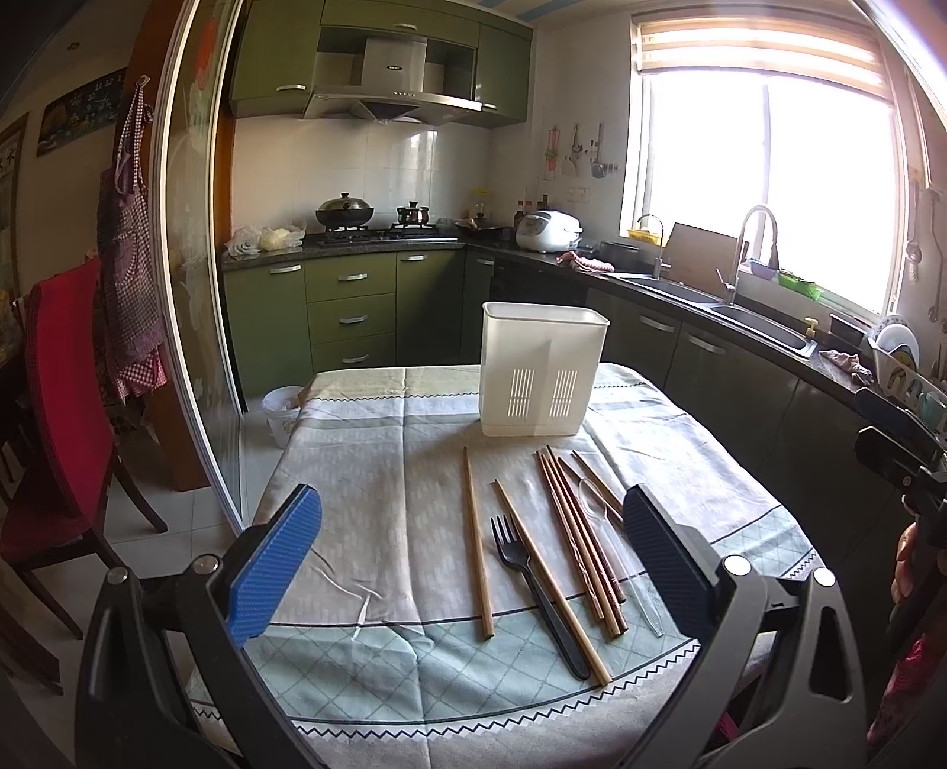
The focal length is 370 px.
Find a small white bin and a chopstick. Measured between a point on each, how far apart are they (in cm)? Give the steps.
Small white bin: pixel (540, 354), depth ≈ 40.2 cm
Chopstick: pixel (468, 474), depth ≈ 38.8 cm
Offset across the image ≈ 15.4 cm
Depth offset = 40.2 − 38.8 = 1.4 cm
Straight-line distance = √(offset across the image² + depth offset²) = √(15.4² + 1.4²) = 15.5 cm
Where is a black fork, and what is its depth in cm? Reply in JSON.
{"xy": [514, 553], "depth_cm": 29.3}
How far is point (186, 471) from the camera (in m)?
1.100
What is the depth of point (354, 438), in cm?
43.5
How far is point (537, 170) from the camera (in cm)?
196.2
